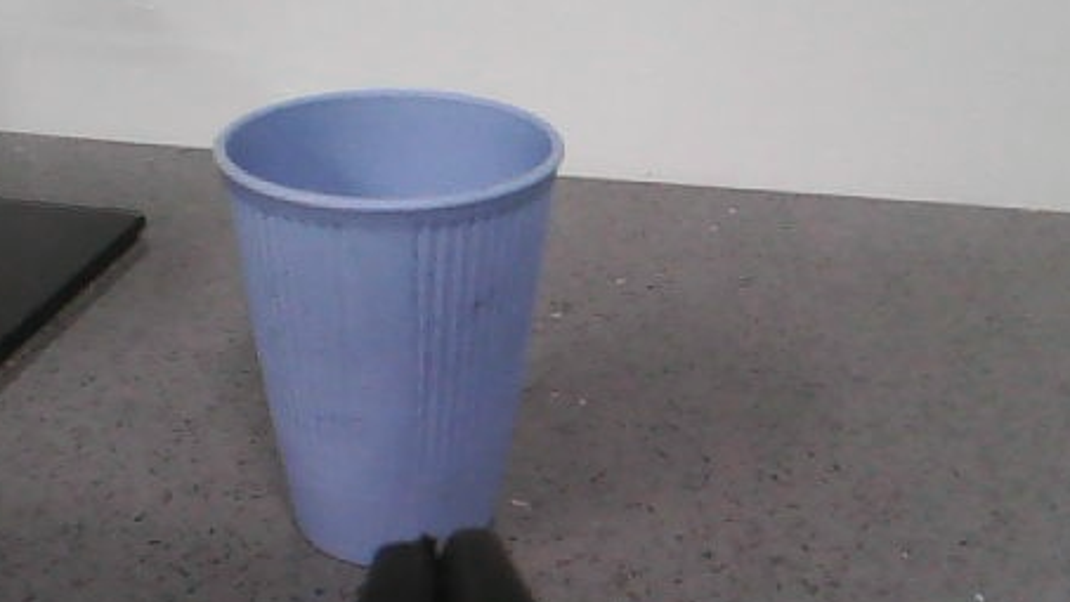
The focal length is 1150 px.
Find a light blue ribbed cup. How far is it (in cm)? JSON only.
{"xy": [386, 204], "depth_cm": 23.6}
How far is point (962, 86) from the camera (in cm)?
50.6
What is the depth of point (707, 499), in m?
0.327
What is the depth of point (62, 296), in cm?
42.9
